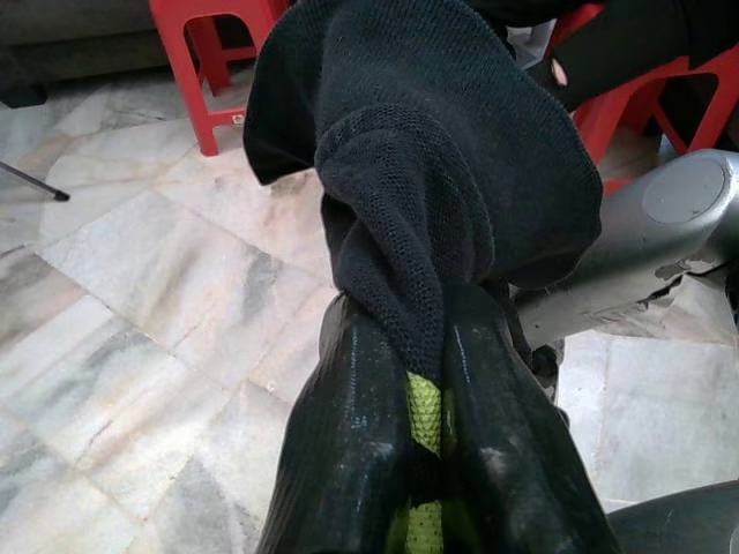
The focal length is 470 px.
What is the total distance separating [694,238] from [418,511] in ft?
0.965

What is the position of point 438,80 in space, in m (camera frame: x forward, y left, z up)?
(0.108, -0.015, 0.046)

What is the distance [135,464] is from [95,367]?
24.9 centimetres

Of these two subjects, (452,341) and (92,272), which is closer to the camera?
(452,341)

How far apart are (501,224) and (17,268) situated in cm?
141.3

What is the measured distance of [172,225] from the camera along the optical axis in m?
1.204

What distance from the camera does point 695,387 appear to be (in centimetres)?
88.5

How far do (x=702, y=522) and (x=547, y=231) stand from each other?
0.193 meters

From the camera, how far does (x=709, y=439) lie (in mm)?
838

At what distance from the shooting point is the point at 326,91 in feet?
0.392

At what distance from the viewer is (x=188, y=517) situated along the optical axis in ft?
2.709

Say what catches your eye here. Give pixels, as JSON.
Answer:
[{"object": "green hanger", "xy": [426, 417]}]

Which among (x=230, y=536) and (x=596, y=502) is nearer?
(x=596, y=502)

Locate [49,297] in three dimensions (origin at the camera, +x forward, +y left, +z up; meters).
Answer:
(1.113, 0.781, -0.052)

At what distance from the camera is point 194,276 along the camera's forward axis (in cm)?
110.9

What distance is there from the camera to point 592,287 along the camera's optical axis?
34.4cm

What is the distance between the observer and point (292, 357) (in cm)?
97.9

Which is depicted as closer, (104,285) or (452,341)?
(452,341)
